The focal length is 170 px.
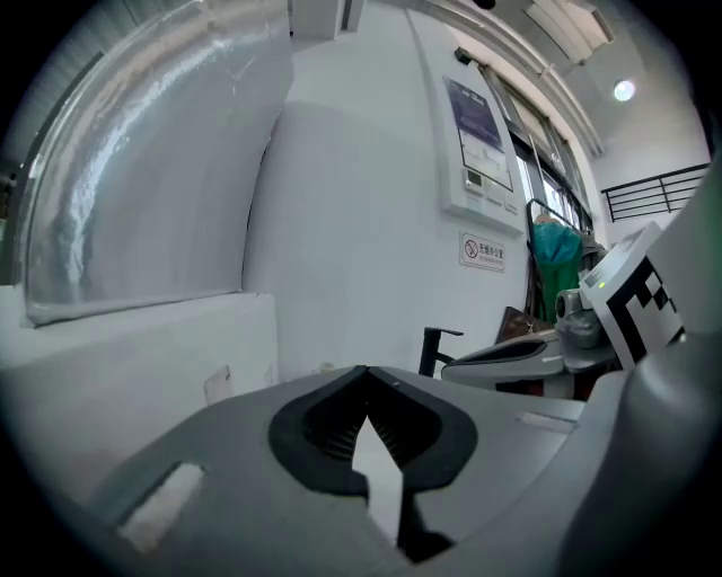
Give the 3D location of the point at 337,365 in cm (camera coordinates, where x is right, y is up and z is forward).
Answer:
(-6.7, -21.4, 42.6)

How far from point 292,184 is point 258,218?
0.125m

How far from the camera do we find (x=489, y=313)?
0.550 metres

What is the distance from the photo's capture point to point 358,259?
43.7 cm

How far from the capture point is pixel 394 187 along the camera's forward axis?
458mm

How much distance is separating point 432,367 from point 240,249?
0.517 metres

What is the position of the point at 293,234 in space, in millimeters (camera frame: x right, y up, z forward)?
(-173, 127, 398)

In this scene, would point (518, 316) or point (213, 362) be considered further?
point (518, 316)

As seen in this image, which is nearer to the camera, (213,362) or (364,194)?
(213,362)

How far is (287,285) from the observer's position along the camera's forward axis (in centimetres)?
39.7

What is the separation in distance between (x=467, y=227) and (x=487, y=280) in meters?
0.209

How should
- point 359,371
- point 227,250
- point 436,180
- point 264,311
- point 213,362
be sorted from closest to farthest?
point 359,371 → point 213,362 → point 227,250 → point 264,311 → point 436,180

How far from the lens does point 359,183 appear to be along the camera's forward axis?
17.06 inches

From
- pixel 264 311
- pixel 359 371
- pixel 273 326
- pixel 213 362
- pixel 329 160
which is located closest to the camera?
pixel 359 371

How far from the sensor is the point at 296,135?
387 millimetres

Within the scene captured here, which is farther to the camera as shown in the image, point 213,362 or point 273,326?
point 273,326

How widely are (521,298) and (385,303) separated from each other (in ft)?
2.140

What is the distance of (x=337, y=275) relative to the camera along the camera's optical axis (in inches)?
16.75

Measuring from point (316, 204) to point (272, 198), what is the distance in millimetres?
117

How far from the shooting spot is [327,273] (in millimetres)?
420

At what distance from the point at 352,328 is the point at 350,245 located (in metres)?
0.218

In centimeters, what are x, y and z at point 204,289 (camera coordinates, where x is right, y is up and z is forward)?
(-23.2, -0.5, 19.7)

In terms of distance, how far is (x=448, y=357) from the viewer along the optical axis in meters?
0.350
